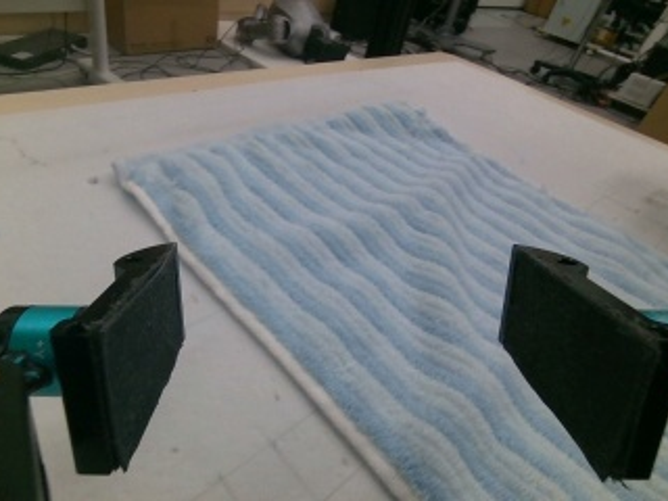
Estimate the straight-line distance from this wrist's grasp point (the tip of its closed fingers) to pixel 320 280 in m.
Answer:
0.100

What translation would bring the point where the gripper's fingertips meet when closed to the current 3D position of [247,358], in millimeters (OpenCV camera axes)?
(-34, 34, 55)

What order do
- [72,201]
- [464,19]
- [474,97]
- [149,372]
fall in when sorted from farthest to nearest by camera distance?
1. [464,19]
2. [474,97]
3. [72,201]
4. [149,372]

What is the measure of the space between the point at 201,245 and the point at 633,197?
365 mm

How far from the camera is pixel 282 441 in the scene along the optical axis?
5.77 inches

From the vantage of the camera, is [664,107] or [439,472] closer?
[439,472]

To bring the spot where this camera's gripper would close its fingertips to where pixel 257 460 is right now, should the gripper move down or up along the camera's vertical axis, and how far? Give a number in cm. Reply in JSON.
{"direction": "down", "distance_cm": 5.9}

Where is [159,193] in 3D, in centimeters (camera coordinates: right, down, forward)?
(-9.4, -3.1, 23.6)

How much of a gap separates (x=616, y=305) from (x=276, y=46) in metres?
2.549

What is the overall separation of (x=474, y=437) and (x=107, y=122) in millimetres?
279

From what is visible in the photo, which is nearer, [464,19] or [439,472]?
[439,472]

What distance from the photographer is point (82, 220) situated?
206 millimetres

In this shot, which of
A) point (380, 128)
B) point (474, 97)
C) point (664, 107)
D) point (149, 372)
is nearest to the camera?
point (149, 372)

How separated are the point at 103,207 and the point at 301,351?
0.126 meters

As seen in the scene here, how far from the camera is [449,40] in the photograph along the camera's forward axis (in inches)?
125.94

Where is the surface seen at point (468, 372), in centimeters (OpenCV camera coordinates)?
(5.3, 4.9, 18.6)

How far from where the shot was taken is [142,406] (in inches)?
2.99

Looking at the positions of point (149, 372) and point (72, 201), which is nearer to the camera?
point (149, 372)

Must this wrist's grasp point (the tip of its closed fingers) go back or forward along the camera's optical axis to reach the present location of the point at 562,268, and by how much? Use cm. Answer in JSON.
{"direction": "back", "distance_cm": 2.1}

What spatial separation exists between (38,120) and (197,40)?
2126 millimetres

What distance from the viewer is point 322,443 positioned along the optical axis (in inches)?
5.88

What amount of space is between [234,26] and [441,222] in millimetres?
2548

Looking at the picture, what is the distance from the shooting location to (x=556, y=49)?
3678mm

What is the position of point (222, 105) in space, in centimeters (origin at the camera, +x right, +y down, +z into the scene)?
(-8.9, -11.6, 35.3)

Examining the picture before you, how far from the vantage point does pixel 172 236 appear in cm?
21.1

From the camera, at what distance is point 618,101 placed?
298.6cm

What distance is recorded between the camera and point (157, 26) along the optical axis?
76.89 inches
